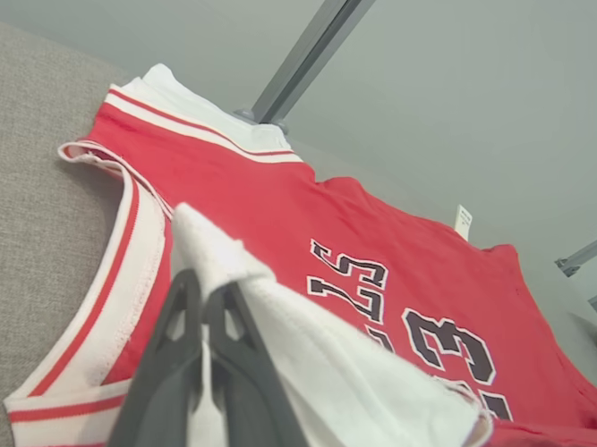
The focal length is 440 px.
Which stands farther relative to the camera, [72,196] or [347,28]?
[347,28]

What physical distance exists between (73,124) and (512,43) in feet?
2.42

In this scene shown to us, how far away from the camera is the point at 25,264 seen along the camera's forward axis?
0.525ft

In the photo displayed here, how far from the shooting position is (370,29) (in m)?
0.69

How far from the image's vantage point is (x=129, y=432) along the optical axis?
0.06 m

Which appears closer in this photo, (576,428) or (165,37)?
(576,428)

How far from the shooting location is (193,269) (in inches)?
3.85

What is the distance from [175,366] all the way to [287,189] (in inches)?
9.85

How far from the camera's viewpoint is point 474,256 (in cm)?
43.2

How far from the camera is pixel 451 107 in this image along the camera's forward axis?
835 millimetres

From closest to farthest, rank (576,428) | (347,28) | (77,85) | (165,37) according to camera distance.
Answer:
(77,85)
(576,428)
(165,37)
(347,28)

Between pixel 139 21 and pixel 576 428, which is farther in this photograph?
pixel 139 21

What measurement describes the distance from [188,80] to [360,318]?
50.9 centimetres

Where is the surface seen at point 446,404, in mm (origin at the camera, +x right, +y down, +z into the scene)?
(47, 58, 146)

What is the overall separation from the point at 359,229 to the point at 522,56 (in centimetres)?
61.6

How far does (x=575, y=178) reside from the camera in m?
1.07

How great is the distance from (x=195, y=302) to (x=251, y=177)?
0.716ft

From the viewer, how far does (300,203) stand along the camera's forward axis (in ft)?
1.04

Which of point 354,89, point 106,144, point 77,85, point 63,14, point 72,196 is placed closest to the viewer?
point 72,196

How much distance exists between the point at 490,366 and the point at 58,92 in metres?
0.34

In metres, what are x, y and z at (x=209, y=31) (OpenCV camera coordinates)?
(-0.122, -0.267, 0.607)

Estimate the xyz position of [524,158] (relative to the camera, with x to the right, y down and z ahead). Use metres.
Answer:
(0.449, -0.130, 0.982)

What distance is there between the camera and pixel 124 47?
582 millimetres
